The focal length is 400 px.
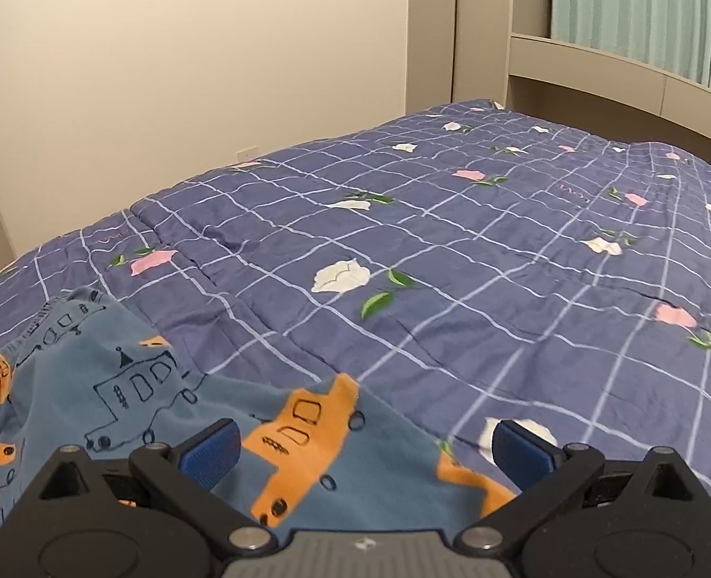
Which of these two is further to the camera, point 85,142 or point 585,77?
point 585,77

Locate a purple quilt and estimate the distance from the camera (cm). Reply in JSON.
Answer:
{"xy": [469, 257], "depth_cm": 35.4}

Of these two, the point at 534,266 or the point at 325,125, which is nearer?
the point at 534,266

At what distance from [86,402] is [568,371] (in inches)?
11.42

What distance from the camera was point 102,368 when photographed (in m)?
0.194

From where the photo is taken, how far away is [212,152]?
4.400 feet

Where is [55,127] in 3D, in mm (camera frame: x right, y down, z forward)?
(-928, -530, 889)

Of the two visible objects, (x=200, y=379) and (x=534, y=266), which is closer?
(x=200, y=379)

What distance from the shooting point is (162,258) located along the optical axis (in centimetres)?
36.4

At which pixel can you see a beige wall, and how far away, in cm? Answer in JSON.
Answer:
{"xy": [176, 91], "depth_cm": 113.6}

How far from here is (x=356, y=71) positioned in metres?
1.640

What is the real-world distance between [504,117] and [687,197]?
606mm

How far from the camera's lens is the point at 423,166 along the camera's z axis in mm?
575

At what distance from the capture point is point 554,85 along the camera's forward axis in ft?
4.980

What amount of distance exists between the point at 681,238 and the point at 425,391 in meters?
0.430

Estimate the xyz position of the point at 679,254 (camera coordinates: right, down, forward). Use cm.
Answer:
(37.0, -5.1, 34.2)

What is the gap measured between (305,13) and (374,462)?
167.7 cm

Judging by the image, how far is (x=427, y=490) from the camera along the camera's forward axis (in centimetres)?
15.7

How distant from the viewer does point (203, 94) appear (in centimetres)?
121.4
